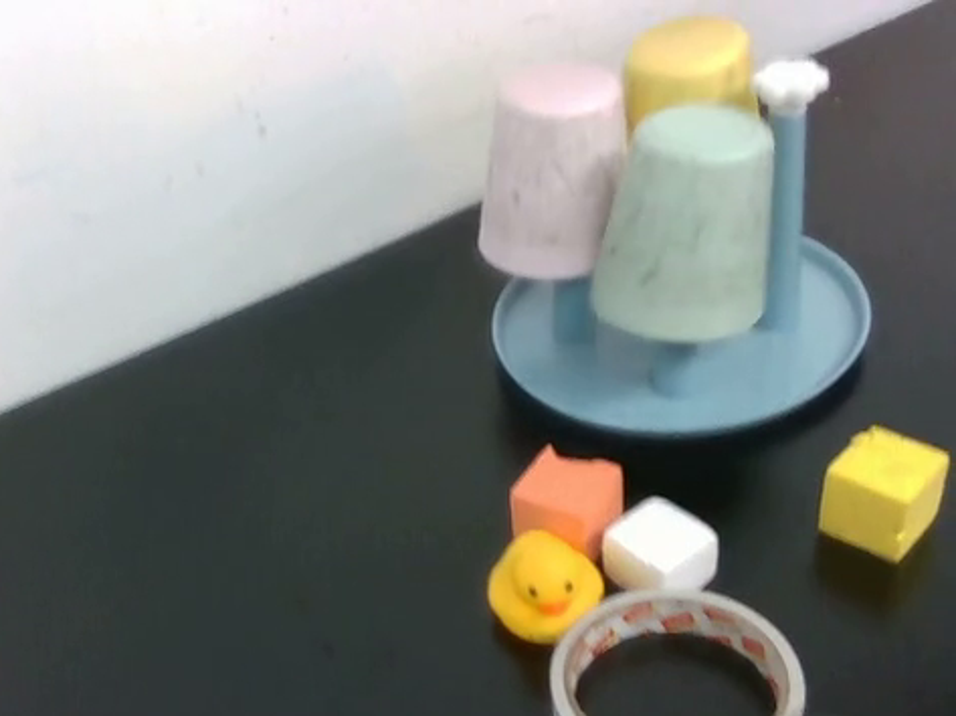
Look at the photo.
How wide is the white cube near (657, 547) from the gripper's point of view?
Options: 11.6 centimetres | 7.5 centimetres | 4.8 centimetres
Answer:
4.8 centimetres
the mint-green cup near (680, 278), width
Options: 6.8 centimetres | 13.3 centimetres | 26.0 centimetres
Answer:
6.8 centimetres
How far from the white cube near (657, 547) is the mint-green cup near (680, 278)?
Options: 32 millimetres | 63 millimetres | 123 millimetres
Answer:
123 millimetres
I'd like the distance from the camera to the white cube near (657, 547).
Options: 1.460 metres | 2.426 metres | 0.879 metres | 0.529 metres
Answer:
0.529 metres
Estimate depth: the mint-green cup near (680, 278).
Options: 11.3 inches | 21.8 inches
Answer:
21.8 inches
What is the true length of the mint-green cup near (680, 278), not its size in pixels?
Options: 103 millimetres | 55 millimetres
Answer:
103 millimetres
